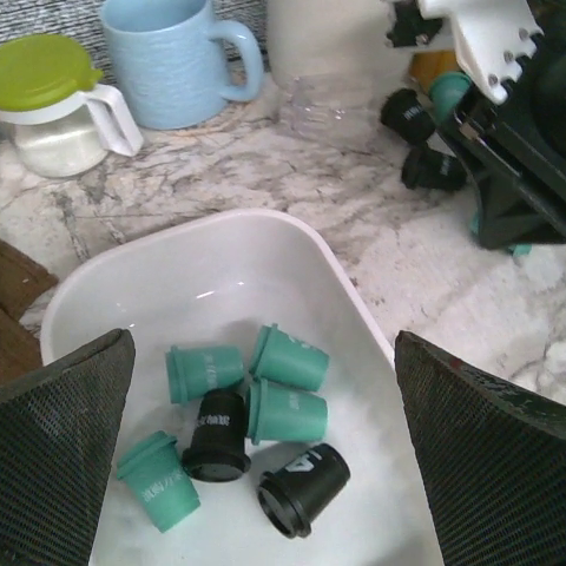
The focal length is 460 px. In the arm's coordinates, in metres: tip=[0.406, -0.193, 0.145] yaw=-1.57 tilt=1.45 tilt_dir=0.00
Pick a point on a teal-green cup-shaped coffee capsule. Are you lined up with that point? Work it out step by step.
Teal-green cup-shaped coffee capsule: at (151, 471)
Going straight down, the gripper lands at: (259, 432)
Error right in the picture ≈ -0.054 m
Error up in the picture ≈ -0.019 m
Picture right, in the arm's axes = (cos(yaw), sin(yaw)) = (cos(-1.57), sin(-1.57)) = (0.001, -1.000)
Picture up, in the arm's axes = (-sin(yaw), cos(yaw)) = (1.000, 0.001)
Move = error right × picture right + error up × picture up = -0.054 × (0.001, -1.000) + (-0.019) × (1.000, 0.001) = (-0.019, 0.054) m
New position = tip + move = (0.406, -0.193) + (-0.019, 0.054) = (0.387, -0.139) m
Length of the move = √((-0.019)² + 0.054²) = 0.057 m
Lined up (within 0.02 m)? 0.057 ≥ 0.02, so no
